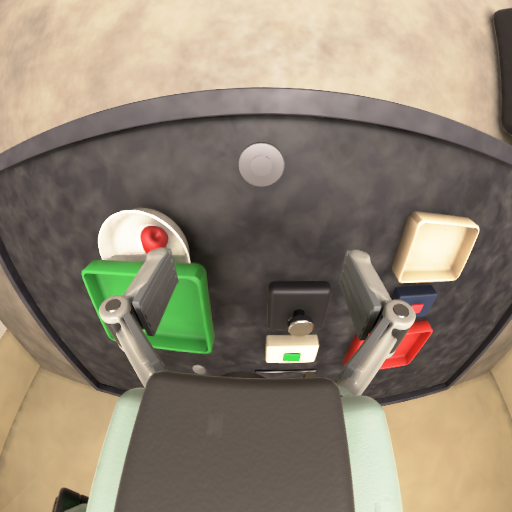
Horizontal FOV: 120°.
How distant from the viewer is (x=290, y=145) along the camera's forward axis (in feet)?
0.860

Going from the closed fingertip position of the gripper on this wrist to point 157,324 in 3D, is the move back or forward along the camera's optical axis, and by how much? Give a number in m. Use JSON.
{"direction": "back", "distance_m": 0.025}

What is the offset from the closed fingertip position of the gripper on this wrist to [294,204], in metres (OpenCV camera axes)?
(0.048, -0.072, 0.169)

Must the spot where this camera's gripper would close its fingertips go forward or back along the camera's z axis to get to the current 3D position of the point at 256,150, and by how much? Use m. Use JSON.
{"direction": "forward", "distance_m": 0.119}

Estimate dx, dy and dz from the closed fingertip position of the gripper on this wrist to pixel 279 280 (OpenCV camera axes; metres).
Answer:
(0.036, 0.033, 0.240)

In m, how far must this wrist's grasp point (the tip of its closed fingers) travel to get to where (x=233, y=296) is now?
0.273

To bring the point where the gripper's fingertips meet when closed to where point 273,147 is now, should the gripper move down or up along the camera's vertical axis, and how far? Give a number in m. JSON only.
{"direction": "up", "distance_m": 0.127}

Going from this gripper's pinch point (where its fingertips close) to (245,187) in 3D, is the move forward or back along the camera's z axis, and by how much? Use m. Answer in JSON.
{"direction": "forward", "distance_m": 0.158}

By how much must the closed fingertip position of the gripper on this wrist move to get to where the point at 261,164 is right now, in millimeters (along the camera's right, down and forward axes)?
(5, -109, 125)

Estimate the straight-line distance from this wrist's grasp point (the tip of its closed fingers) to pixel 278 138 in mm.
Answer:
188

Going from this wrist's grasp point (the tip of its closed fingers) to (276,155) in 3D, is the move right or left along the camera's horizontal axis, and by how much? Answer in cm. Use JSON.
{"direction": "right", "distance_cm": 2.2}

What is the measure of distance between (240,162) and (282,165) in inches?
1.89

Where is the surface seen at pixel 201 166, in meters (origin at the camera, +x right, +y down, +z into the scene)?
(-0.067, -0.110, 0.280)

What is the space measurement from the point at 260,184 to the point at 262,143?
0.162 feet

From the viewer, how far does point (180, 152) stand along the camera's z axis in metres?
0.269

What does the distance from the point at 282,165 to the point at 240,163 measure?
48 mm

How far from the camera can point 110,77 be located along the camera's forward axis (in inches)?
18.83

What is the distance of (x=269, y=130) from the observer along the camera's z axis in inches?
9.97

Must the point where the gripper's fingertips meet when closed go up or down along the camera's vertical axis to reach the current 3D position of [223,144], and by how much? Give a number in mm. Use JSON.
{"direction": "up", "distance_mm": 137}

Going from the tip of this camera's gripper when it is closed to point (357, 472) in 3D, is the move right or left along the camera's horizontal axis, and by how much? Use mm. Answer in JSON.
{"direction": "right", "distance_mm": 20}
